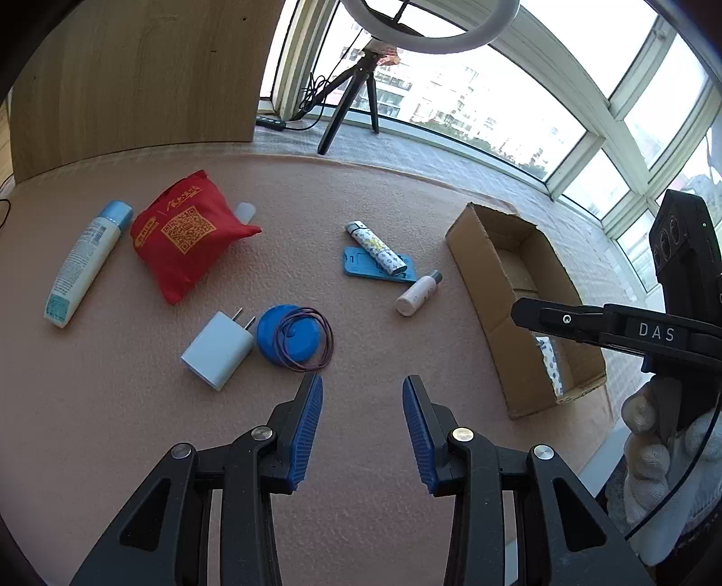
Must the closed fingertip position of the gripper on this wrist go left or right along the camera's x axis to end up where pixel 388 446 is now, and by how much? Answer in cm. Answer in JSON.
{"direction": "right", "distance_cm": 2.0}

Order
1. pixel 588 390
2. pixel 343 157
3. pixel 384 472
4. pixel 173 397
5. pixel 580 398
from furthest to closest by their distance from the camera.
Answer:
pixel 343 157 → pixel 580 398 → pixel 588 390 → pixel 384 472 → pixel 173 397

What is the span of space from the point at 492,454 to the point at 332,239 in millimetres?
265

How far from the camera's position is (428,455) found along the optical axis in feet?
0.23

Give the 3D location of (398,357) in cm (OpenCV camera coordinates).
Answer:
(3.2, 4.4, 24.4)

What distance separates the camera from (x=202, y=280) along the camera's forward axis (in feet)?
0.71

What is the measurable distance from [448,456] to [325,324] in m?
0.17

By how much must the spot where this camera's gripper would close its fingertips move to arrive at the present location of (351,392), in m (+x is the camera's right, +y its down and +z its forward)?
(-0.009, 0.032, 0.083)

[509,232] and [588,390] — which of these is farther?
[509,232]

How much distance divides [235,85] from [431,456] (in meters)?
0.46

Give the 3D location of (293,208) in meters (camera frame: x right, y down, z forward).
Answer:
(-0.079, -0.114, 0.298)

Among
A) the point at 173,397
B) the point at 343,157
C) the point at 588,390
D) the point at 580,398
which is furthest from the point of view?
the point at 343,157

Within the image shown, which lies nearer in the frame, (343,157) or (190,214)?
(190,214)

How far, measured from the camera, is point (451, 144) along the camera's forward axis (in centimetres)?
58.8

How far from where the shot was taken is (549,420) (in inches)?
10.38

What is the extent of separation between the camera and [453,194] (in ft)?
1.47

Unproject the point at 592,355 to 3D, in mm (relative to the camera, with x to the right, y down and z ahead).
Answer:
(317, 67, 283)

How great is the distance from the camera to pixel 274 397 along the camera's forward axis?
0.627ft

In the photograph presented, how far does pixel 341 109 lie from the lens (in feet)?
1.16

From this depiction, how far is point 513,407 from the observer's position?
245 millimetres

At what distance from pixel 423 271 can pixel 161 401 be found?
291mm

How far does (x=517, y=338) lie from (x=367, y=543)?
22.8 centimetres

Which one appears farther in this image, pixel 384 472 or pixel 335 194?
pixel 335 194

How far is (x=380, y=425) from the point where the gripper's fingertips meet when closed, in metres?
0.10

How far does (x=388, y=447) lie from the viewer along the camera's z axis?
0.20m

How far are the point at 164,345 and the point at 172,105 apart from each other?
14.15 inches

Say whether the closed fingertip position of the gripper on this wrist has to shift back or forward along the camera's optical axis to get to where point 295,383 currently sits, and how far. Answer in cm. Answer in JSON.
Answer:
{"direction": "forward", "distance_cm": 7.2}
